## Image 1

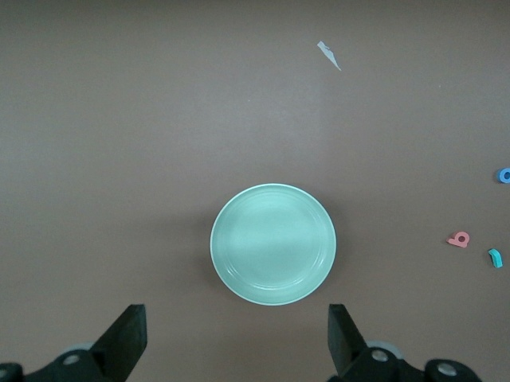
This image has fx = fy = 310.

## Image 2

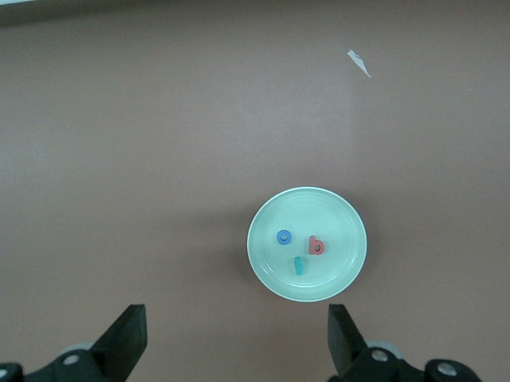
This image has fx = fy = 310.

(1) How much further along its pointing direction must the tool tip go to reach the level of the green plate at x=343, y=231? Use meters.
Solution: 0.355 m.
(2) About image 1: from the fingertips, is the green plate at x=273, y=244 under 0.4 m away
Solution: Yes.
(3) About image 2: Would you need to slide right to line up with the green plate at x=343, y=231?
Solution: Yes.
